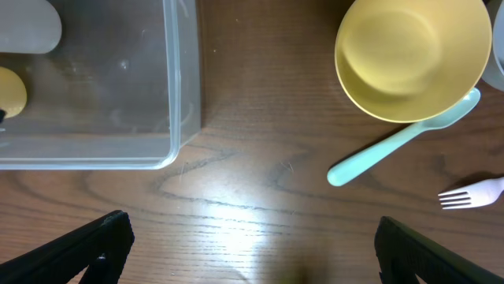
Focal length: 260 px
Input: which direction should the robot hand go, and how much, to face the yellow bowl near [409, 55] straight on
Output: right 15.4 centimetres / up 4.4 centimetres
Input: Quick check: fingertips to the yellow bowl near [409, 55], along the approach axis, how far?
Output: 18.7 centimetres
